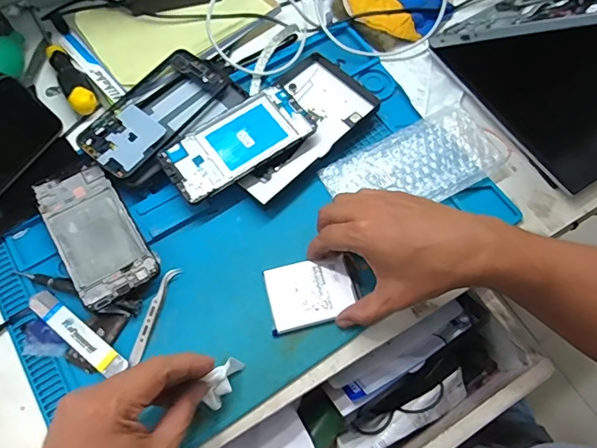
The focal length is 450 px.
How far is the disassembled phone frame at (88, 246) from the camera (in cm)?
43.6
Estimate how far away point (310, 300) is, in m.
0.43
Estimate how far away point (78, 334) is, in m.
0.41
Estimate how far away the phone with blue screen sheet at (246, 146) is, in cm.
46.0
